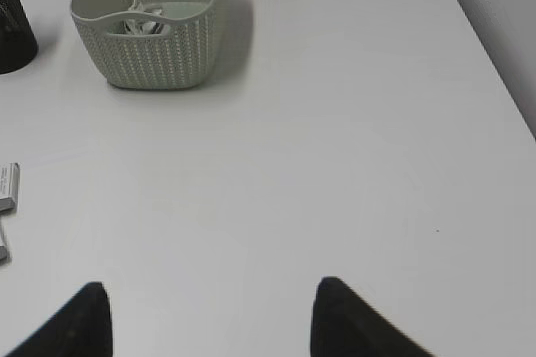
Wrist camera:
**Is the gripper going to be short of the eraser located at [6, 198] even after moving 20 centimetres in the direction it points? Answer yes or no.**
Yes

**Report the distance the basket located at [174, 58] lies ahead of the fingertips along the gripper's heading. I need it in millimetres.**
413 millimetres

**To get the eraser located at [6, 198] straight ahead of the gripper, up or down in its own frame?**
Down

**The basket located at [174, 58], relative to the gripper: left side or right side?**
Left

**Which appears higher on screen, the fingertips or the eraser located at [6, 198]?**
The eraser located at [6, 198]

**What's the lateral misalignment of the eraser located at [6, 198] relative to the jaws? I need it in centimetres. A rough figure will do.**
Left: 18 centimetres

